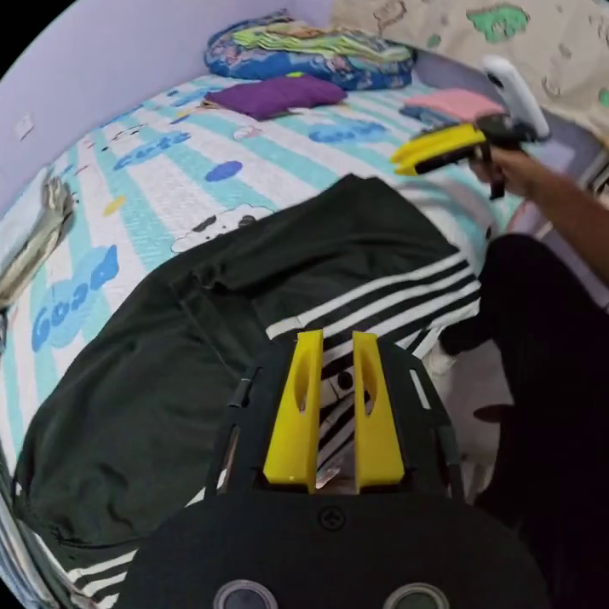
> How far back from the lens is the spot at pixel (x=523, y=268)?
Maybe 43 centimeters.
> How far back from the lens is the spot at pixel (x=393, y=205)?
Maybe 50 centimeters.
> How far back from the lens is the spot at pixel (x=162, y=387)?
Maybe 32 centimeters.
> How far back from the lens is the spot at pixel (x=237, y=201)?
Maybe 57 centimeters.
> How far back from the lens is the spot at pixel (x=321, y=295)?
Maybe 40 centimeters.
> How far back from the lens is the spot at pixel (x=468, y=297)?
Maybe 41 centimeters.
